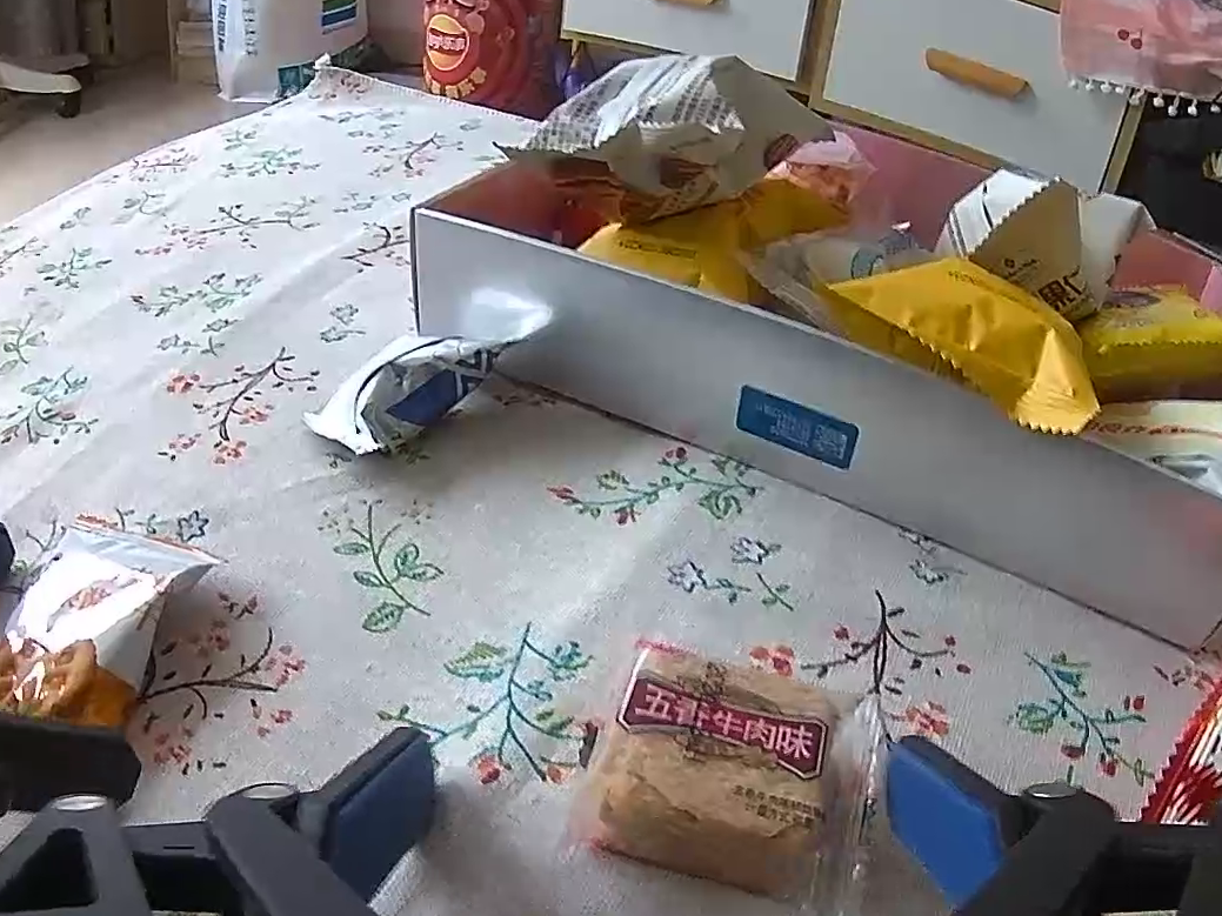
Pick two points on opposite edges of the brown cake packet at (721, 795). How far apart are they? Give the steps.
Real span ≈ 4.0 cm
Edge pixels: (699, 878), (757, 668)
Span in the image = √((757 - 699)² + (878 - 668)²) = 218 px
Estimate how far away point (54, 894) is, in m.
0.068
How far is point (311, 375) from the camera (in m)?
0.254
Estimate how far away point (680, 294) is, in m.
0.211
